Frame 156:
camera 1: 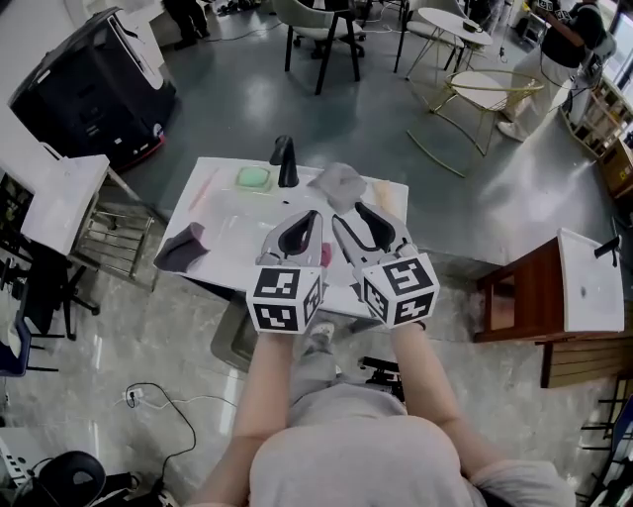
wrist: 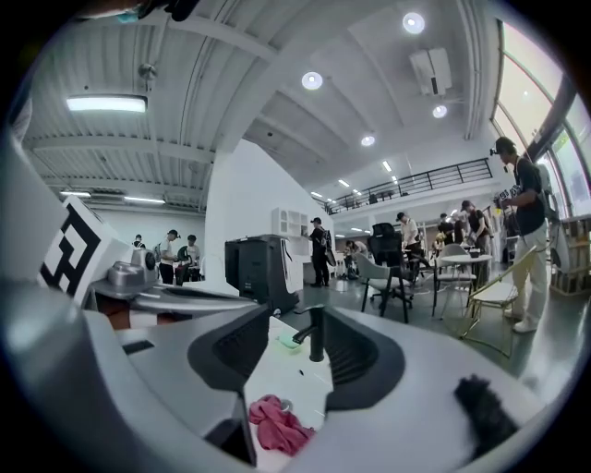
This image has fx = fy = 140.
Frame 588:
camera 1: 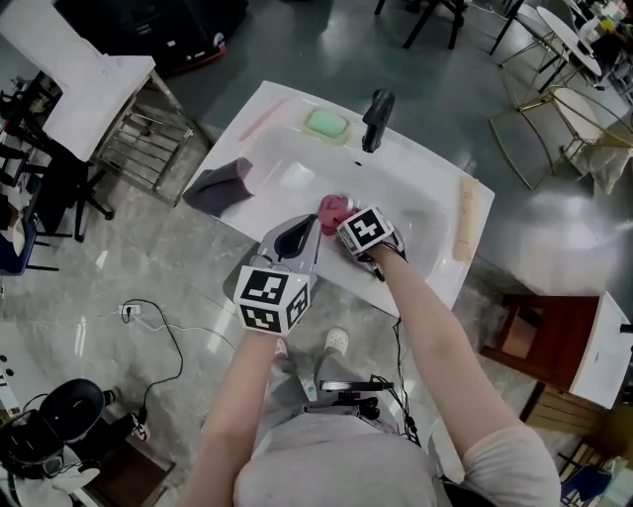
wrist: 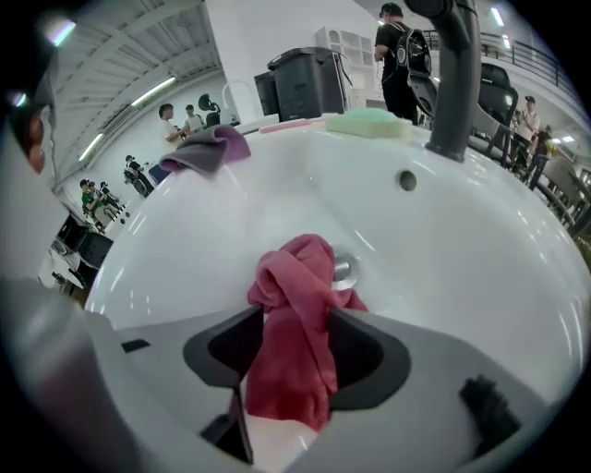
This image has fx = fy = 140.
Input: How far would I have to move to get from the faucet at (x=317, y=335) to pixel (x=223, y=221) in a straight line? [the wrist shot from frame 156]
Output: Roughly 1.74 m.
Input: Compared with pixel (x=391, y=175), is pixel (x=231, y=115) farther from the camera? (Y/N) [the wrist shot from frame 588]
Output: Y
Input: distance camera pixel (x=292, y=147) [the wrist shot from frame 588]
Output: 0.25 m.
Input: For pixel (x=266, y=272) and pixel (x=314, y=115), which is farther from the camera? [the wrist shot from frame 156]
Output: I'd go with pixel (x=314, y=115).
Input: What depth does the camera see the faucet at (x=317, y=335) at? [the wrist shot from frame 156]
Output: Looks like 0.35 m.
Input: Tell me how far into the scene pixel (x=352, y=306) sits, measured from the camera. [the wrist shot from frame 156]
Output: I'd say 1.80 m.
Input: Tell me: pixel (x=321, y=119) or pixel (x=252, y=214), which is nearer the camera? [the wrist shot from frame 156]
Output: Pixel (x=252, y=214) is nearer.
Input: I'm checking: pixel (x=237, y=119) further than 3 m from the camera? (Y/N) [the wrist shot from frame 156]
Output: N
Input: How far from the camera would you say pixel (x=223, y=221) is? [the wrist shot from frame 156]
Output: 1.67 m from the camera.
